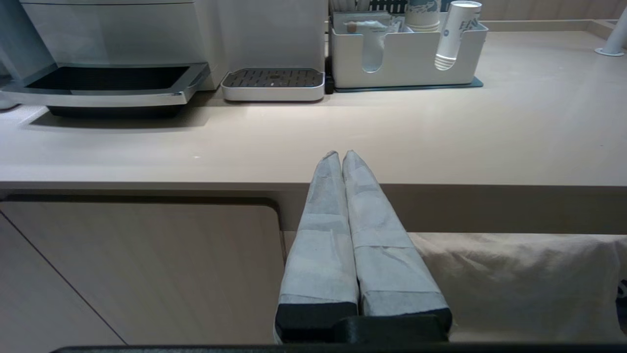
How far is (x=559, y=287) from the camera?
0.70m

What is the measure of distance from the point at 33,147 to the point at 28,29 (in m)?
0.26

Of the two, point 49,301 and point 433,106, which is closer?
point 433,106

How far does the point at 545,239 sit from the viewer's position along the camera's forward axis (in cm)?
70.8

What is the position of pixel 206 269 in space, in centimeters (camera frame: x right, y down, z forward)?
(-18.1, 14.8, 54.0)

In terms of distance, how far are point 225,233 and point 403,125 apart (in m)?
0.33

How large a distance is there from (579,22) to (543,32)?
10.2 cm

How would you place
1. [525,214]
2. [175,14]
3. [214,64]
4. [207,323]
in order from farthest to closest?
1. [207,323]
2. [214,64]
3. [175,14]
4. [525,214]

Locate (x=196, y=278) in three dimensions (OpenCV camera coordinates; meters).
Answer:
(-0.206, 0.168, 0.560)

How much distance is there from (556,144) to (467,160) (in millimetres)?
150

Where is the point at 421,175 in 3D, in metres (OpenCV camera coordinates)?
(0.143, -0.009, 0.424)

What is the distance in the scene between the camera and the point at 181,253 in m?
0.51

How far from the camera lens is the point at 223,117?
55.2 cm

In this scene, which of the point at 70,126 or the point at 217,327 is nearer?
the point at 70,126

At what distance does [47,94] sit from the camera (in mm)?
495

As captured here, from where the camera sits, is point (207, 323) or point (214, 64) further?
point (207, 323)

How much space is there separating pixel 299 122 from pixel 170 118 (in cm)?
22.5

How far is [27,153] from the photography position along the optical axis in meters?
0.48

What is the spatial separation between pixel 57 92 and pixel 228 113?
0.26 metres

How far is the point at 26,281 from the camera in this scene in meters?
0.59

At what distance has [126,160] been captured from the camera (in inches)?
18.07

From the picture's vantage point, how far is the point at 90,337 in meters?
0.75

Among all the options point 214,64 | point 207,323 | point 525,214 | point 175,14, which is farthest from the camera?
point 207,323
